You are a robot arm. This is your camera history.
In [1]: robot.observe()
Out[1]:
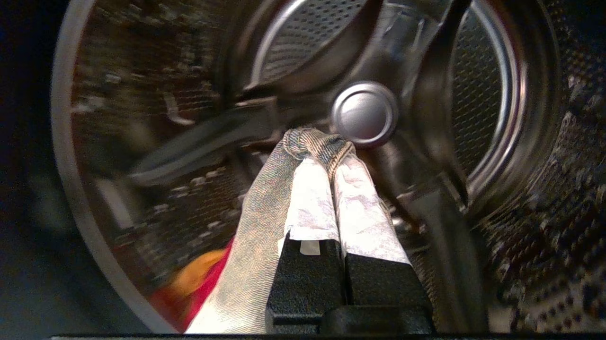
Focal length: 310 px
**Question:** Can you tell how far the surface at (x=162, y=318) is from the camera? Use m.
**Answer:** 0.319

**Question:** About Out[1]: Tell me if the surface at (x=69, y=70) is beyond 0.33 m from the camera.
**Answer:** no

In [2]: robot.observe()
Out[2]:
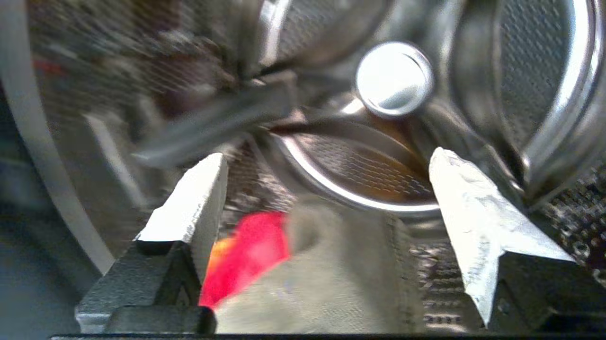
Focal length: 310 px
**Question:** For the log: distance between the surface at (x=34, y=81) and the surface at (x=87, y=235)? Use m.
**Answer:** 0.125

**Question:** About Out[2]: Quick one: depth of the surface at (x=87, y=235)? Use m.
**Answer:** 0.254

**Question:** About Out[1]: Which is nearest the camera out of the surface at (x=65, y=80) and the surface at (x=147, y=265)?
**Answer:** surface at (x=65, y=80)

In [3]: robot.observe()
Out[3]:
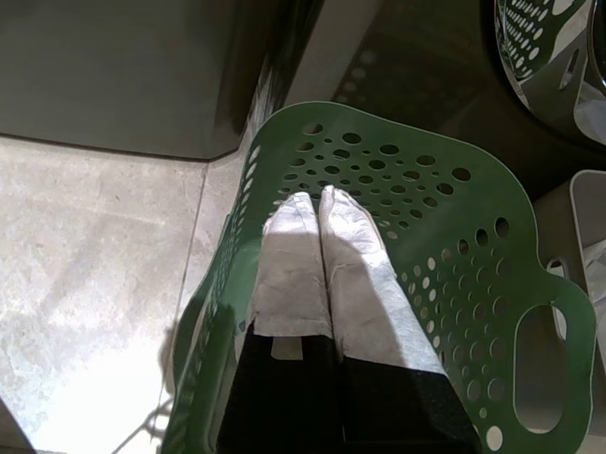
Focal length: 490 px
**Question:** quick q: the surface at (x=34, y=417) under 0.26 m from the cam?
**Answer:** no

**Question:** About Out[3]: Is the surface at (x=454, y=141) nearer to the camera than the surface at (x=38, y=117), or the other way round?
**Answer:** surface at (x=454, y=141)

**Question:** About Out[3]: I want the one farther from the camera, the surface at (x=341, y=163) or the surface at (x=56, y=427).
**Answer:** surface at (x=56, y=427)

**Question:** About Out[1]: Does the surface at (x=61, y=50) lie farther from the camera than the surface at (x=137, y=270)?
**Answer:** no

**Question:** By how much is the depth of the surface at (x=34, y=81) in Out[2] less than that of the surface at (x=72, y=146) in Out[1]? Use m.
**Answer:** 0.047

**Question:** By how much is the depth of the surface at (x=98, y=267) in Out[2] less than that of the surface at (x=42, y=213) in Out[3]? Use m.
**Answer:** 0.387

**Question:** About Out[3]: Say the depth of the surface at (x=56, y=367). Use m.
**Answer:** 0.588

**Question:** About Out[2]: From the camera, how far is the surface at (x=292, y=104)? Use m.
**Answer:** 0.552

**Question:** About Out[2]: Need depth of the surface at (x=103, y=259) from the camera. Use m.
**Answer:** 0.259

